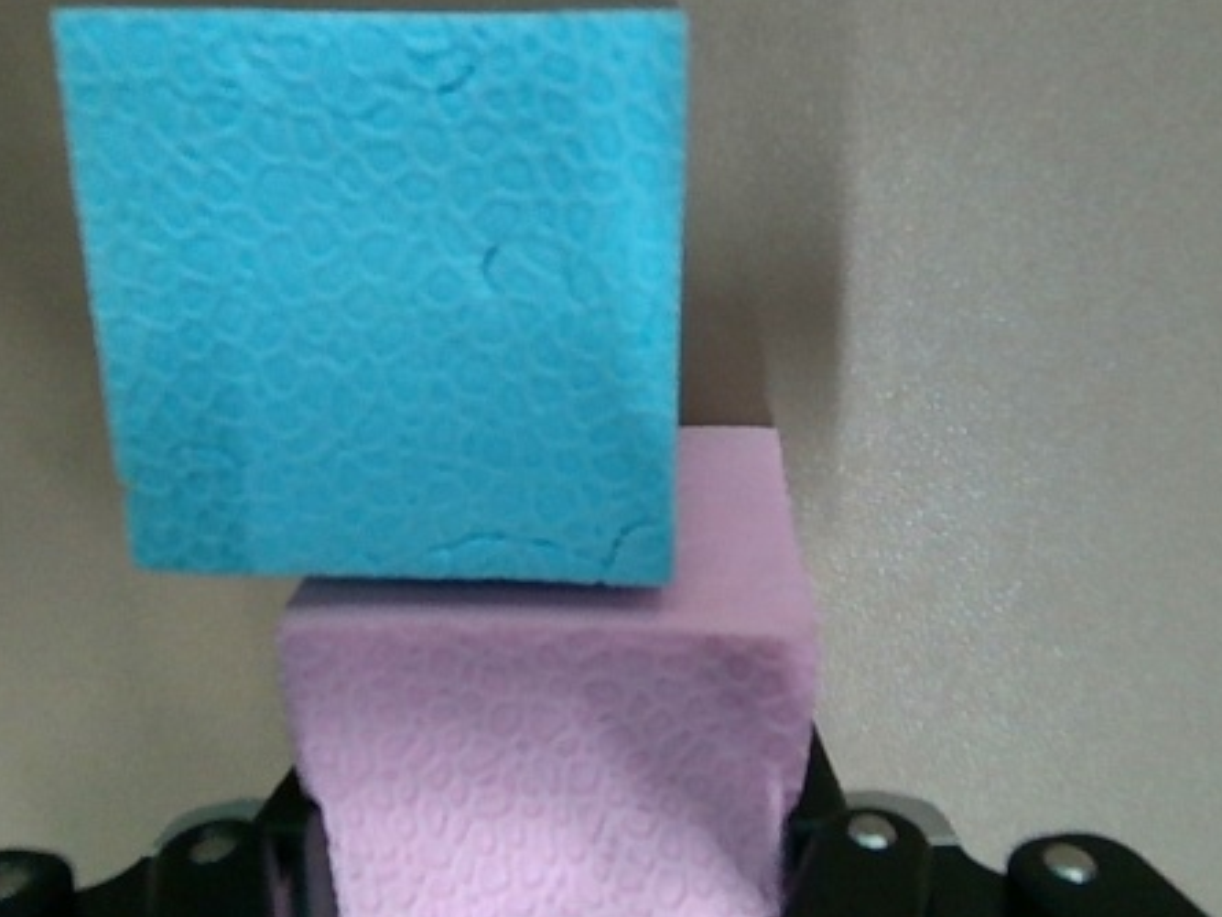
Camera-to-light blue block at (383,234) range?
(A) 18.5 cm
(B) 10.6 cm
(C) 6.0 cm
B
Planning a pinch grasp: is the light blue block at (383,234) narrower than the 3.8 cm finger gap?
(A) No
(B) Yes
A
